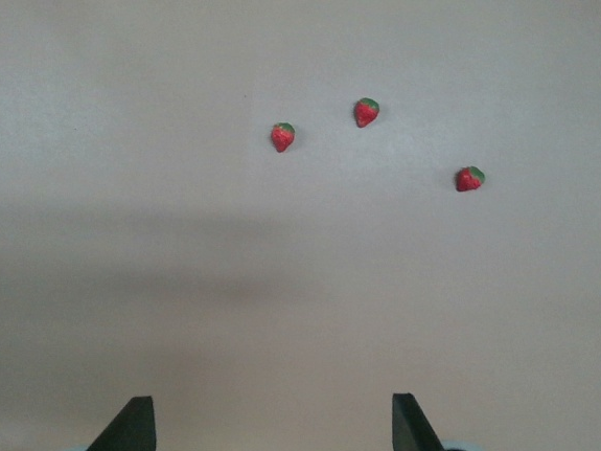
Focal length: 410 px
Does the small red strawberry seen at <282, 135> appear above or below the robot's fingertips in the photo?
Above
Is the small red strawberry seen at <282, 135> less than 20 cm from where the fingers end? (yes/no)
No
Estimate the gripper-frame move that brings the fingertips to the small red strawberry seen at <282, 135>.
Left: 0.9 cm / up: 17.2 cm / forward: 40.1 cm
